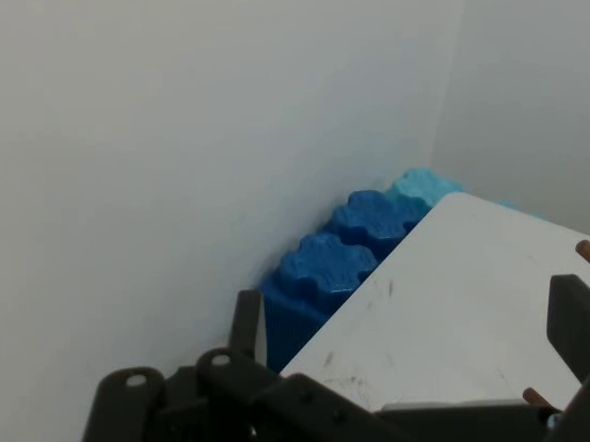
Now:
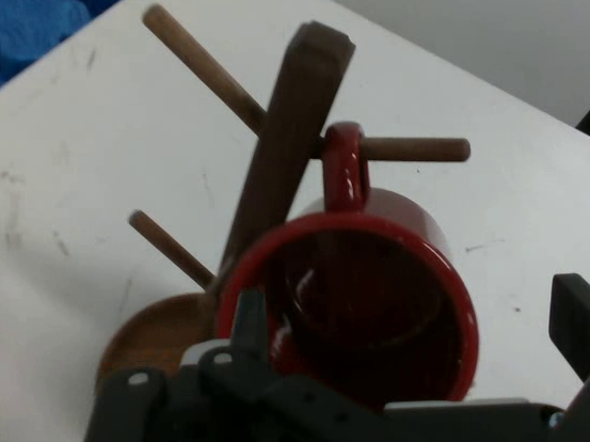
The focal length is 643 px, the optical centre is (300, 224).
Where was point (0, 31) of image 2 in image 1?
[315, 273]
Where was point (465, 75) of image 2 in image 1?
out of view
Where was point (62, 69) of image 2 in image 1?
[372, 297]
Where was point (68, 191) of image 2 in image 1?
[401, 391]
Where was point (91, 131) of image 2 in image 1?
[405, 343]
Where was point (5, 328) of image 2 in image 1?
out of view
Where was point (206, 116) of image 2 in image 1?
[488, 327]
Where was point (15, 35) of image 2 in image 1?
[327, 275]
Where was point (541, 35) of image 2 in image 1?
out of view
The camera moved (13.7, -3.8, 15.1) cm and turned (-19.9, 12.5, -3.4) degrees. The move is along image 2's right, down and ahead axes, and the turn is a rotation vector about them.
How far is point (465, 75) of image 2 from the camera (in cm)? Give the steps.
In image 1: out of view, so can't triangulate
Depth ≈ 77.3 cm
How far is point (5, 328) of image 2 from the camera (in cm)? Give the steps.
In image 1: out of view, so can't triangulate
Depth ≈ 44.4 cm
